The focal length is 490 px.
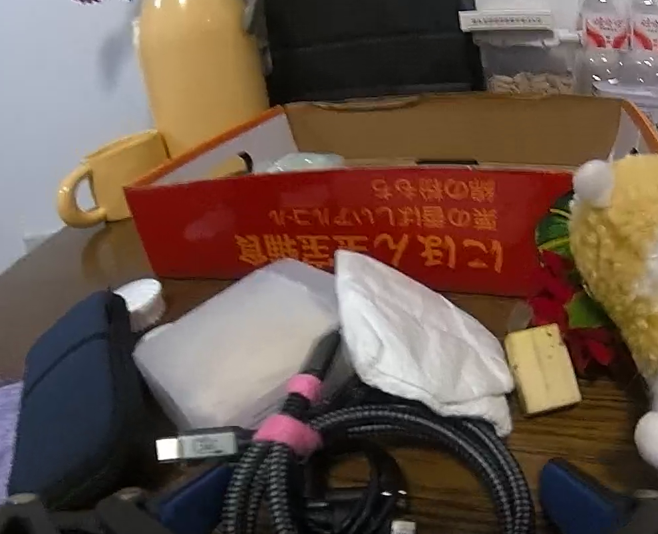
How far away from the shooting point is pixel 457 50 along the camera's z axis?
518 mm

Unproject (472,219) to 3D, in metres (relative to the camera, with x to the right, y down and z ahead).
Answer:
(0.067, -0.024, 0.226)

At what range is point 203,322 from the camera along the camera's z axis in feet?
0.65

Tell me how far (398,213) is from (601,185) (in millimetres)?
119

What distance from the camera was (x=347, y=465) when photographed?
165mm

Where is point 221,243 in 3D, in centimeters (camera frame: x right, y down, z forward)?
(-6.5, -1.6, 29.9)

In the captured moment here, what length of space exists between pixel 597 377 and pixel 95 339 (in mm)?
218

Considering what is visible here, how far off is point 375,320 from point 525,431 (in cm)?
7.2

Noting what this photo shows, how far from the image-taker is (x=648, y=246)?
12.6 cm

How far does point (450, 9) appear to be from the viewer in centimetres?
49.8

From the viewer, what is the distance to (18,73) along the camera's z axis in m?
0.96

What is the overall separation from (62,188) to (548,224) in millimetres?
466

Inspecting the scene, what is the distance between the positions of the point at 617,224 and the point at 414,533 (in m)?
0.11

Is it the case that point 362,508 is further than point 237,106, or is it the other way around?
point 237,106

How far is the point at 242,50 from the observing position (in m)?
0.52

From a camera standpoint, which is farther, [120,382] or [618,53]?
[618,53]

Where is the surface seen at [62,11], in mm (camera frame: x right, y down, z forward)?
(-571, -561, 838)

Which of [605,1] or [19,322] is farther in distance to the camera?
[605,1]

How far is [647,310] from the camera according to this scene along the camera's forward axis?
12.8cm

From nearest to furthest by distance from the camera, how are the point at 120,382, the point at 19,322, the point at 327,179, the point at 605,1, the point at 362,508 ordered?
the point at 362,508 → the point at 120,382 → the point at 327,179 → the point at 19,322 → the point at 605,1

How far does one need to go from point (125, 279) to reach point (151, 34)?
306 millimetres

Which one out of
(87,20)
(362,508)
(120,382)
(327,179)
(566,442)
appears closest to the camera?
(362,508)

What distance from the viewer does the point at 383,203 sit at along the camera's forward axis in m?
0.24
